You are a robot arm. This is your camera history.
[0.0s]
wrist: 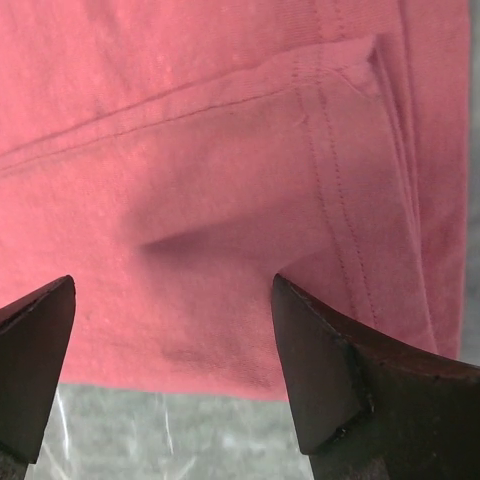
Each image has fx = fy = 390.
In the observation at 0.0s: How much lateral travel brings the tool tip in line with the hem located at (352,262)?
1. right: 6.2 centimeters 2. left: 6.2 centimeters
1

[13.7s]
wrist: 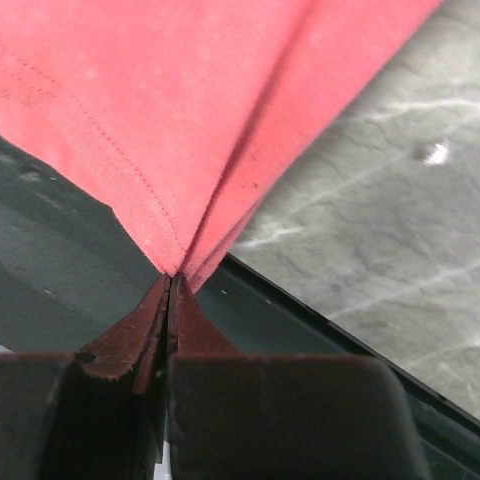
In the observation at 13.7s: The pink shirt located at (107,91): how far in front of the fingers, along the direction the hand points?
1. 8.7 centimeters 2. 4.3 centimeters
2

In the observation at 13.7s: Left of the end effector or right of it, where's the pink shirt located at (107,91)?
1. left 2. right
1

